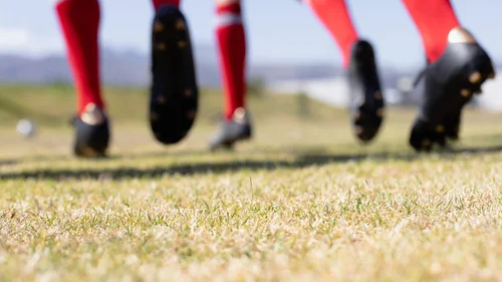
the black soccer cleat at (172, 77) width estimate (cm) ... 8.9
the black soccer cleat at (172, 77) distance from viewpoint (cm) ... 185.2
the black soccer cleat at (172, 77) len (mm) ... 283
